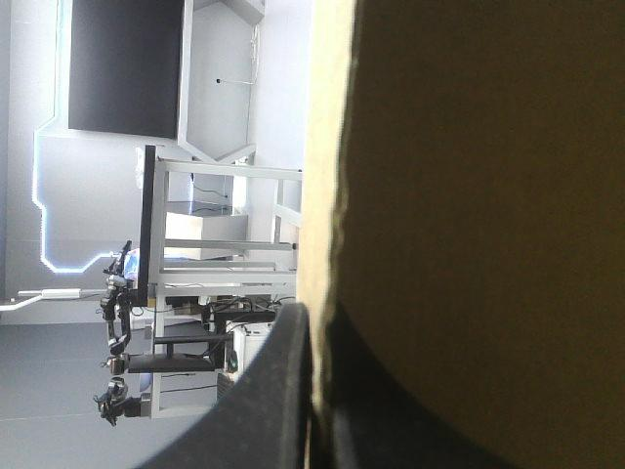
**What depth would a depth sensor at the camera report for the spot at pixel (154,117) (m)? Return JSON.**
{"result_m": 4.55}

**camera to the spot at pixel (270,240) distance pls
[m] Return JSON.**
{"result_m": 3.60}

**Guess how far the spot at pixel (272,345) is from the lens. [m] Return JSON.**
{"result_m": 0.09}

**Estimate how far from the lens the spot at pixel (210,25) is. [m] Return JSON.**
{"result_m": 4.55}

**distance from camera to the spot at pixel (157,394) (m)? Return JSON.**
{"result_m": 2.75}

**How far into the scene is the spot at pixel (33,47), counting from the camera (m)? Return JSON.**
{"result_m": 4.37}

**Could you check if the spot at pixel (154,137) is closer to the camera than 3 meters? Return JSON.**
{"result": false}

